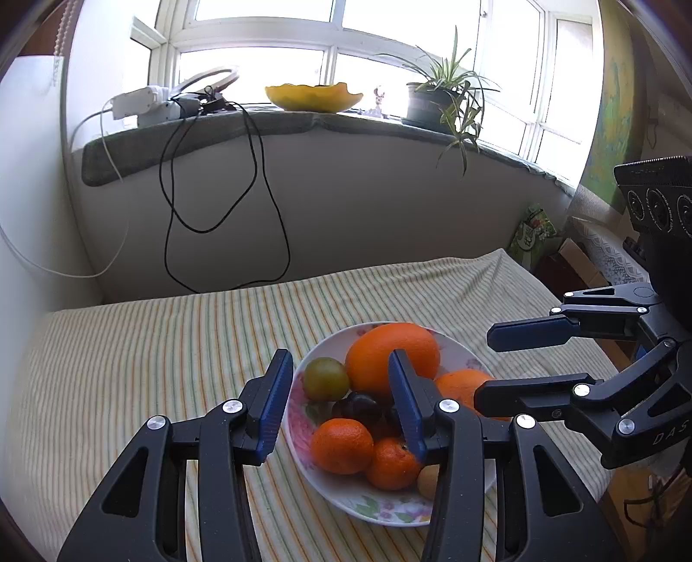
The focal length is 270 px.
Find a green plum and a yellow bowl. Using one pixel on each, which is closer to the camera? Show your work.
Green plum: at (325, 378), depth ≈ 17.8 cm
Yellow bowl: at (314, 97), depth ≈ 37.7 cm
Comparison: 17.8 < 37.7
Closer to the camera: green plum
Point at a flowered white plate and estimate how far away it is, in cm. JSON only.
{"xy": [303, 428], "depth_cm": 16.1}
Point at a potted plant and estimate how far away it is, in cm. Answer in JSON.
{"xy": [446, 104], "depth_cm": 40.7}
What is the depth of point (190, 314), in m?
0.257
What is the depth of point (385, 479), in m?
0.134
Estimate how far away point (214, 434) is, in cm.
6.3
